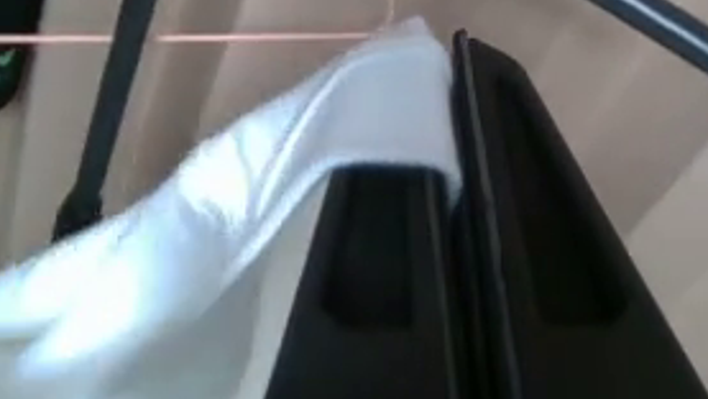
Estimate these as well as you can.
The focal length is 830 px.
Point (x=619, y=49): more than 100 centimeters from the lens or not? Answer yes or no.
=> No.
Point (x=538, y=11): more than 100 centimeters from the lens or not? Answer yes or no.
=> No.
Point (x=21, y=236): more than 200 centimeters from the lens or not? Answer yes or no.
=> No.
